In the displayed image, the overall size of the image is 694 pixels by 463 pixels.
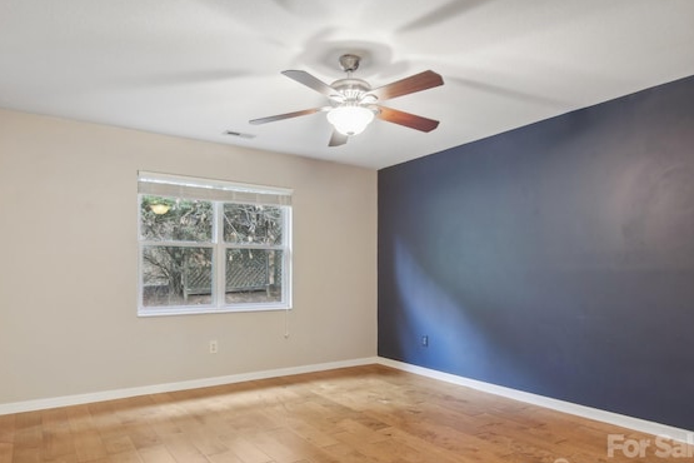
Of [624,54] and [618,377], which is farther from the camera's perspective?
[618,377]

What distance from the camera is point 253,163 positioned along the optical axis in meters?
4.87

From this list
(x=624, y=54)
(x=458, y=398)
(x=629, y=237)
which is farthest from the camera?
(x=458, y=398)

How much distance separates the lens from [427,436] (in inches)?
125

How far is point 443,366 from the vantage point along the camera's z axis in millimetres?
4794

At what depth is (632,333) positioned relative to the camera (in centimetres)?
340

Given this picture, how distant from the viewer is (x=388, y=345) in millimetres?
5541

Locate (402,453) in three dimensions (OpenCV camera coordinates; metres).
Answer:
(0.34, 1.36, 2.88)

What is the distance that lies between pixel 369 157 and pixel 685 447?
3.60 metres

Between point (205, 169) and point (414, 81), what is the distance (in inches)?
107

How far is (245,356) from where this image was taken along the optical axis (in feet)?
15.5

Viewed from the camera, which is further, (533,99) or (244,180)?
(244,180)

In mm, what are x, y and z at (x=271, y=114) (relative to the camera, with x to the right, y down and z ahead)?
(-596, -925, 3747)

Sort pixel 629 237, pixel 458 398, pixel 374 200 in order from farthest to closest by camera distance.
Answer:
pixel 374 200 → pixel 458 398 → pixel 629 237

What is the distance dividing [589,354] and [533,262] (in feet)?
2.79

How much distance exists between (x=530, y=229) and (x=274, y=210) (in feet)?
8.52

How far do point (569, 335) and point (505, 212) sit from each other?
119 cm

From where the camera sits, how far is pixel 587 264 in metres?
3.69

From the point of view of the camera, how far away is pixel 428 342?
4983 mm

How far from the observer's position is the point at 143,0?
216cm

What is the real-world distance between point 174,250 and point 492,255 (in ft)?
9.82

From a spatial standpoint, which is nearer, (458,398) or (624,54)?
(624,54)

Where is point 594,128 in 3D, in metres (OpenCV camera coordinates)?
(1.89, -0.79, 3.67)
